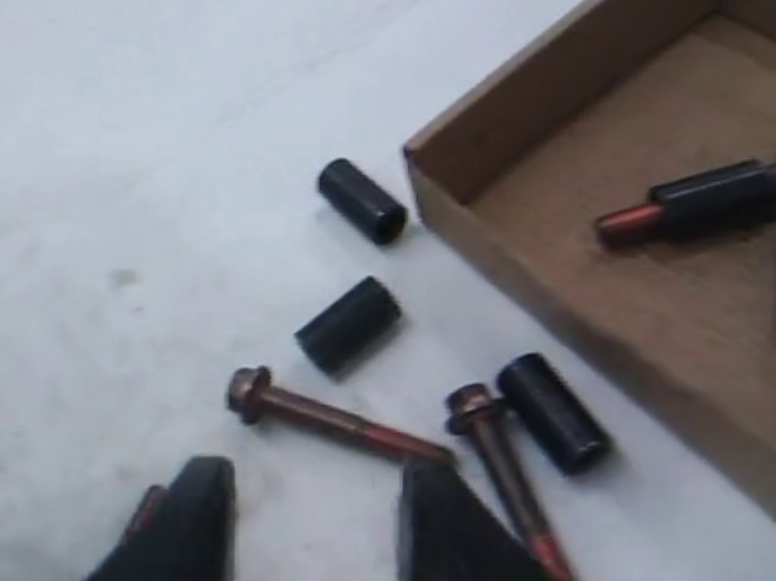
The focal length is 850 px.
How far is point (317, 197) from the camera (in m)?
0.331
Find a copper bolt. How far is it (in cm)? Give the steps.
Pixel: (476, 410)
Edges: (457, 389), (564, 556)
Size in the image = √((564 - 457)² + (556 - 389)²) = 198 px
Physical size ≈ 5.5 cm
Distance from the camera = focal length · physical size / size in the image = 850 · 5.5 / 198 = 23.6 cm
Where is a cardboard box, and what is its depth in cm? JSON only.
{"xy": [728, 47], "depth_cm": 32.1}
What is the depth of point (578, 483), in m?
0.249
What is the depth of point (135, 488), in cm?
28.1
